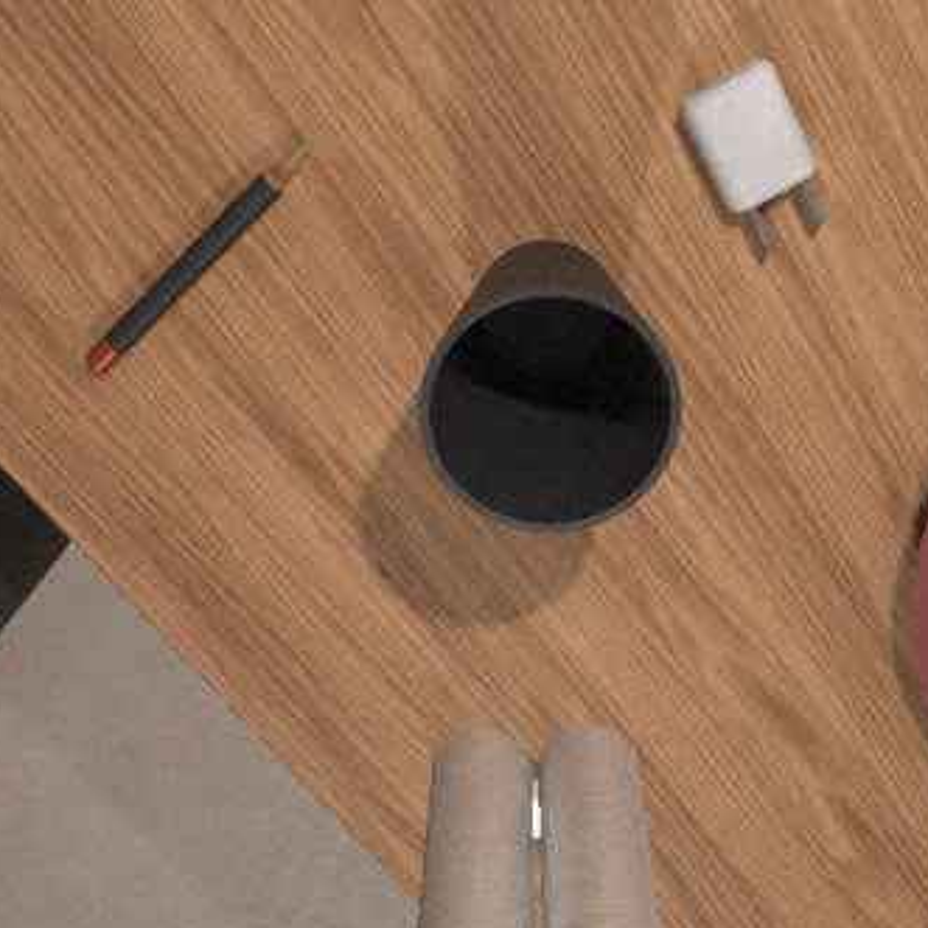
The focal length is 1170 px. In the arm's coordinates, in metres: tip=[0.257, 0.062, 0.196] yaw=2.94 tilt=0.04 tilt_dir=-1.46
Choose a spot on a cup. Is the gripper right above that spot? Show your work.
Cup: pixel (550, 396)
Where the gripper would land: (532, 256)
Offset right in the image ≈ 0.005 m
Offset up in the image ≈ -0.046 m
Image right, in the arm's axes = (cos(yaw), sin(yaw)) = (cos(2.94), sin(2.94)) = (-0.980, 0.200)
Image up, in the arm's axes = (-sin(yaw), cos(yaw)) = (-0.200, -0.980)
Move = offset right × image right + offset up × image up = 0.005 × (-0.980, 0.200) + (-0.046) × (-0.200, -0.980) = (0.004, 0.046) m
Target = tip + move = (0.257, 0.062) + (0.004, 0.046) = (0.261, 0.108) m
Distance to move = √(0.004² + 0.046²) = 0.046 m
Lined up (within 0.02 m)? 0.046 ≥ 0.02, so no
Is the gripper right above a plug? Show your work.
Plug: pixel (752, 144)
Where the gripper would land: (532, 256)
Offset right in the image ≈ 0.072 m
Offset up in the image ≈ 0.039 m
Image right, in the arm's axes = (cos(yaw), sin(yaw)) = (cos(2.94), sin(2.94)) = (-0.980, 0.200)
Image up, in the arm's axes = (-sin(yaw), cos(yaw)) = (-0.200, -0.980)
Move = offset right × image right + offset up × image up = 0.072 × (-0.980, 0.200) + 0.039 × (-0.200, -0.980) = (-0.078, -0.024) m
Target = tip + move = (0.257, 0.062) + (-0.078, -0.024) = (0.179, 0.038) m
Distance to move = √((-0.078)² + (-0.024)²) = 0.082 m
Lined up (within 0.02 m)? 0.082 ≥ 0.02, so no
